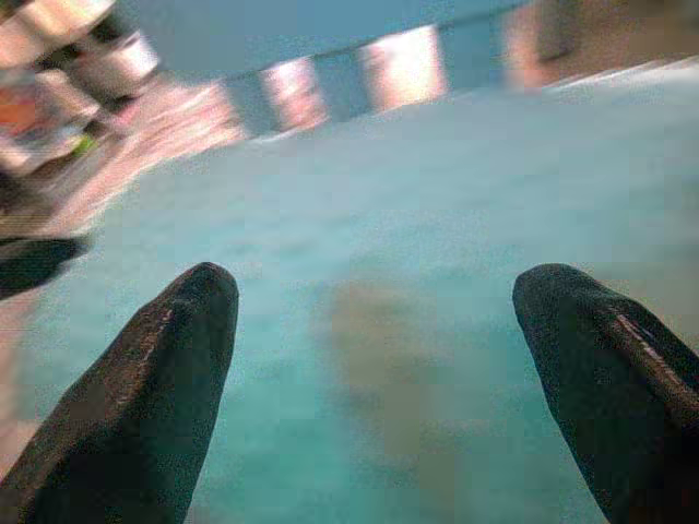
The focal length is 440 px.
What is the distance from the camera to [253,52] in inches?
12.11

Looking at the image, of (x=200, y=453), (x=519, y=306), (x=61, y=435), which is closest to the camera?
(x=61, y=435)

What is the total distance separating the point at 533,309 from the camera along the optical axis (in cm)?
9.4

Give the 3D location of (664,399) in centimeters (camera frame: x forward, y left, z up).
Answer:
(6.1, -4.2, -2.0)

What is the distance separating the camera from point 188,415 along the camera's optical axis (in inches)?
2.89

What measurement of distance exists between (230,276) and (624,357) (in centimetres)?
7.9

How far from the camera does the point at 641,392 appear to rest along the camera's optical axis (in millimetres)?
63

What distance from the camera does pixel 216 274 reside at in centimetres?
9.7

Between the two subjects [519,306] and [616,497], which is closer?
[616,497]

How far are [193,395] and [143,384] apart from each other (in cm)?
1.5

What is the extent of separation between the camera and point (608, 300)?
2.99 inches

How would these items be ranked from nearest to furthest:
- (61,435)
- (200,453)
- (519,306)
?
(61,435), (200,453), (519,306)

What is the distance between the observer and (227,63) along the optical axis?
1.062ft

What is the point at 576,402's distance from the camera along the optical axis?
0.264 feet

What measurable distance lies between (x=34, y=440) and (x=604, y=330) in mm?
83

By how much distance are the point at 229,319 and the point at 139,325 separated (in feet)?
0.094

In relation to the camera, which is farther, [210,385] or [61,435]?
[210,385]

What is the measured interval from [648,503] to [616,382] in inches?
0.70

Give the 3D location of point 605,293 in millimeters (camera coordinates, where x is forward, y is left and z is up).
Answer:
(79, -45, -7)

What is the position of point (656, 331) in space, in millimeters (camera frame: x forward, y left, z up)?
(69, -47, -12)

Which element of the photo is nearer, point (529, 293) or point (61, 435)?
point (61, 435)

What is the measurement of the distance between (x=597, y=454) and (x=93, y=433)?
78 mm

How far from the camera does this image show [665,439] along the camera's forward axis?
6.1 centimetres
